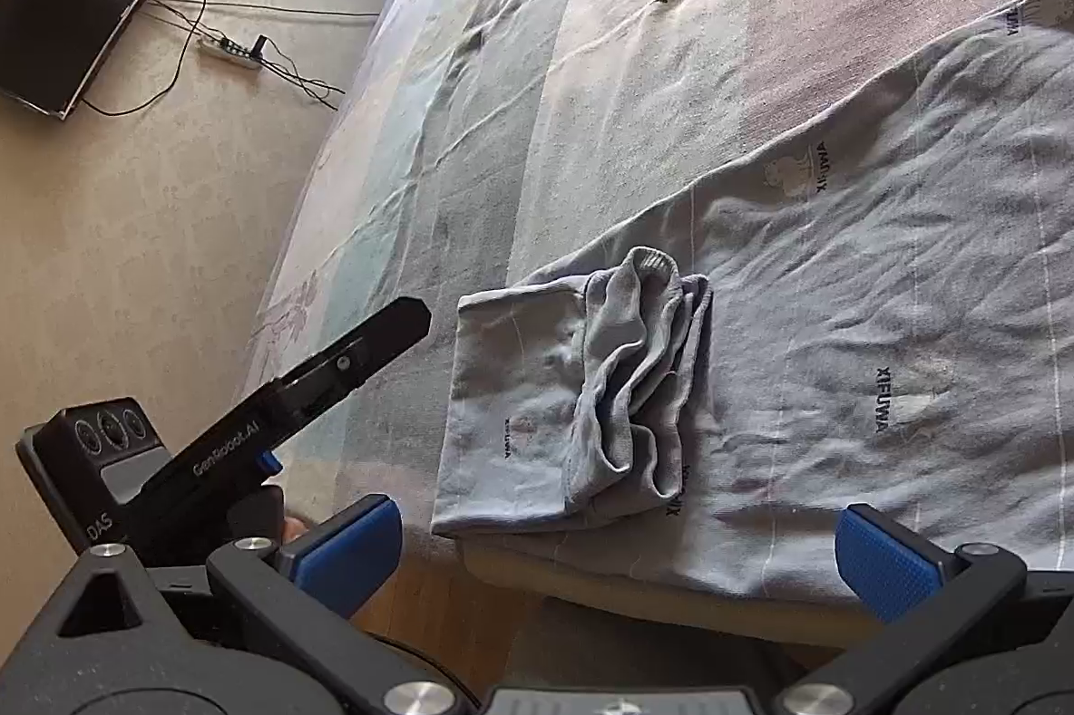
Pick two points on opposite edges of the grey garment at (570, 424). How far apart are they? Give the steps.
Physical span ≈ 10.6 cm
Opposite edges: (560, 524), (587, 275)
Span in the image = √((587 - 560)² + (524 - 275)²) = 250 px
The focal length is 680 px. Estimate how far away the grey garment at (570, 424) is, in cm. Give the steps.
Depth = focal length × physical span / span in the image = 680 × 10.6 / 250 = 28.8 cm
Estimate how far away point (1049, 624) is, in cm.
7.5
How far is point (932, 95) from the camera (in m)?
0.192
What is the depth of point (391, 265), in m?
0.570
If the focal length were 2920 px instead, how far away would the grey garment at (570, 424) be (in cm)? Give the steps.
Depth = focal length × physical span / span in the image = 2920 × 10.6 / 250 = 123.8 cm
